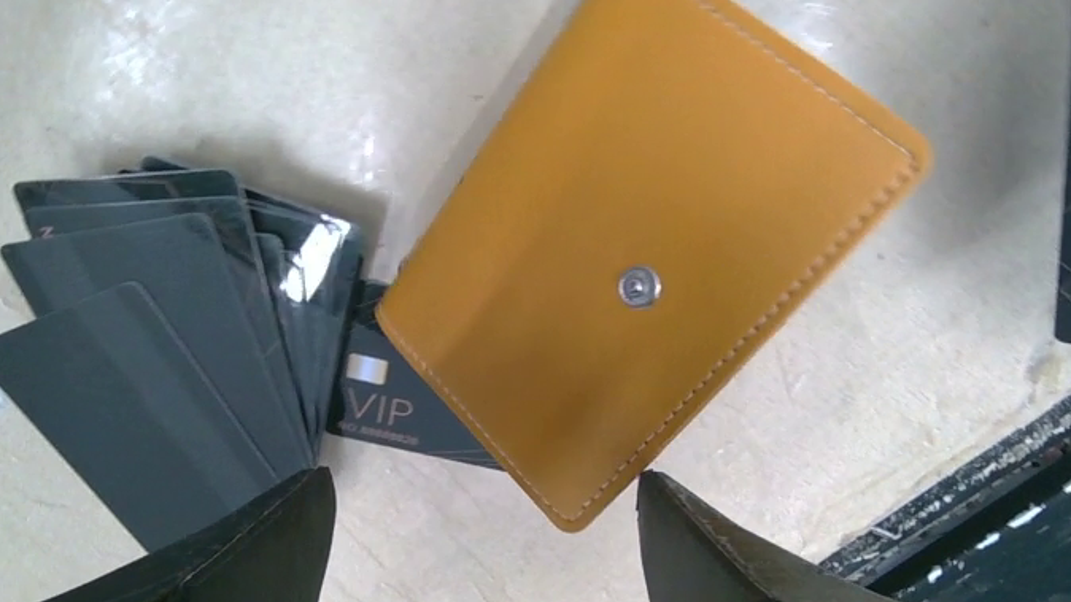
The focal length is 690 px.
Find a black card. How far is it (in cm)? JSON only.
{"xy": [94, 369], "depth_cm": 17.7}
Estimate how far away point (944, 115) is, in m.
0.162
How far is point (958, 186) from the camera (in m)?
0.170
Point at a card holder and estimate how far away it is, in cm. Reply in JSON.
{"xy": [688, 170], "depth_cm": 13.2}
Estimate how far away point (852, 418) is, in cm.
20.6
